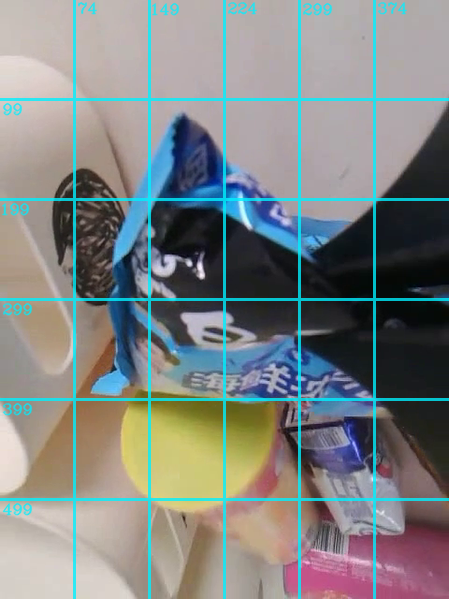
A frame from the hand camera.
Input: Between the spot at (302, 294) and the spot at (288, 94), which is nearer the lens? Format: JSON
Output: {"estimate": "spot at (302, 294)"}
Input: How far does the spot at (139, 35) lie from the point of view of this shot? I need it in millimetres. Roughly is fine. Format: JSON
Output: {"estimate_mm": 221}
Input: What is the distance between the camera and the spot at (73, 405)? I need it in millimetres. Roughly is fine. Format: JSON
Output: {"estimate_mm": 288}
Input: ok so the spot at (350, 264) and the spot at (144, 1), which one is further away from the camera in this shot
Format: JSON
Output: {"estimate": "spot at (144, 1)"}
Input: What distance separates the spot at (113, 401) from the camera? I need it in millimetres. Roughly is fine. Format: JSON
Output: {"estimate_mm": 295}
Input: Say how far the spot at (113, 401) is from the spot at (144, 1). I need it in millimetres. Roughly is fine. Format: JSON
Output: {"estimate_mm": 219}
